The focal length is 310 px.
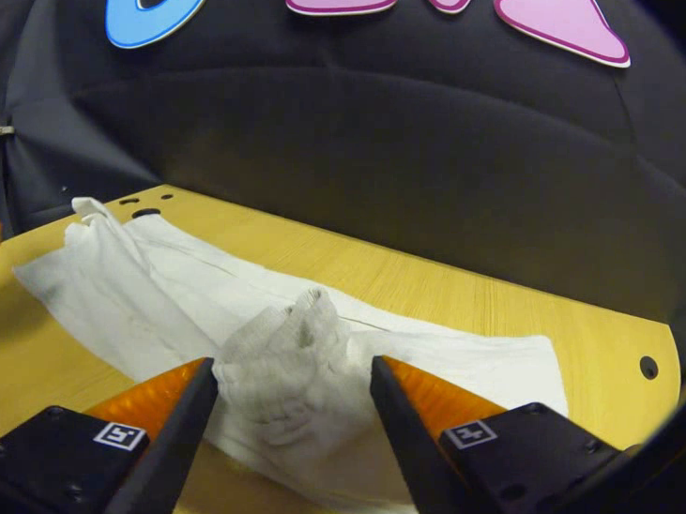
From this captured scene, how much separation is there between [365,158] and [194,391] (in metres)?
0.318

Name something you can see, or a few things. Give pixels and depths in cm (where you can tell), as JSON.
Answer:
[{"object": "trousers", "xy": [172, 291], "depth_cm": 28.0}, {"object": "wooden table", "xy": [435, 283], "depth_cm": 36.8}, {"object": "waist", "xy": [285, 348]}]

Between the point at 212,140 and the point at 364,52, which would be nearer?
the point at 364,52

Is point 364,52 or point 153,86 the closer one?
point 364,52

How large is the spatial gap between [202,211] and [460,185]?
421 millimetres

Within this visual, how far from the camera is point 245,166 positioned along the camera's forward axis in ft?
1.389

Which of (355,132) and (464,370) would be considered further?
(355,132)

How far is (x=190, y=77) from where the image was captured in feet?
1.063

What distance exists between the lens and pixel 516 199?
0.969 feet

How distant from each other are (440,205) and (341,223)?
152 millimetres

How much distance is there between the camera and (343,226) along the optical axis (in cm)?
43.6

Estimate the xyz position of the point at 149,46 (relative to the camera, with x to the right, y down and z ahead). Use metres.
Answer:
(-0.295, -0.390, 0.293)

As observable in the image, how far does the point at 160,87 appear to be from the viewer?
13.96 inches

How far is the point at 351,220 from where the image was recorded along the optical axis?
0.422 meters

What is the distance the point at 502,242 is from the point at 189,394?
1.195ft

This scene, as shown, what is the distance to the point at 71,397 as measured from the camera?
14.0 cm

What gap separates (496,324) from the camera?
30.9 cm

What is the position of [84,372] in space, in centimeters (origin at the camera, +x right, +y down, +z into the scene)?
(-21.0, 12.2, 16.7)
